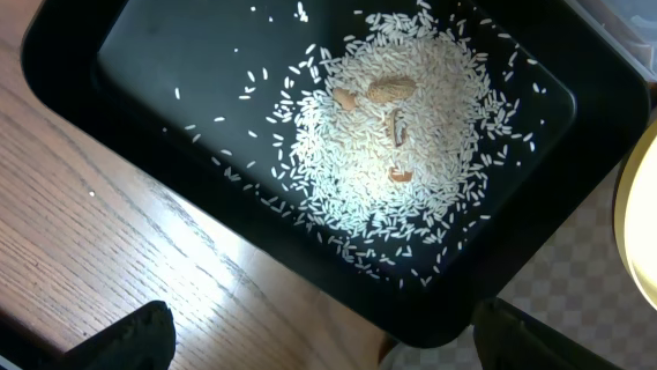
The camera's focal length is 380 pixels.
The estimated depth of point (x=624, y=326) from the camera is 26.9 cm.
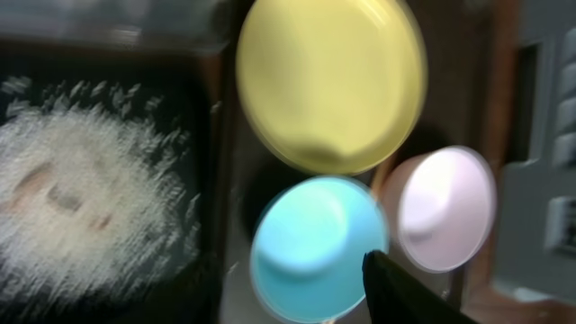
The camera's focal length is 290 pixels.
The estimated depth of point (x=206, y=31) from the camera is 23.6 cm.
